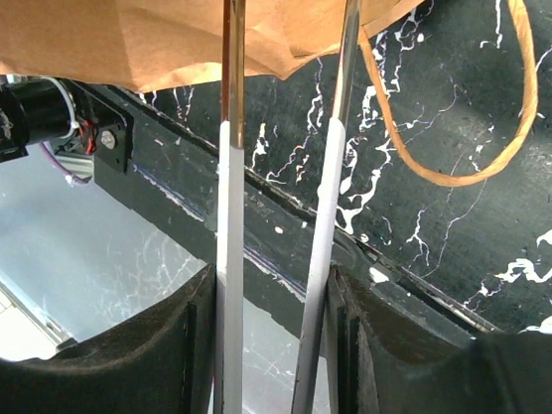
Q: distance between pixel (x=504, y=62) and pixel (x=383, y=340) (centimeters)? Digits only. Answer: 20.8
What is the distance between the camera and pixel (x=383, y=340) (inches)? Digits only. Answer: 3.1
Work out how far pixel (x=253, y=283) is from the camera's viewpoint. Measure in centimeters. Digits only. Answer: 41.3
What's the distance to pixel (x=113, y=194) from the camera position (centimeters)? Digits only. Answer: 50.4
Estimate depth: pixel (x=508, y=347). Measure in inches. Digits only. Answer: 1.3
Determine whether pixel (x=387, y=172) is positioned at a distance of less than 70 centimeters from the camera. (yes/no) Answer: Yes.
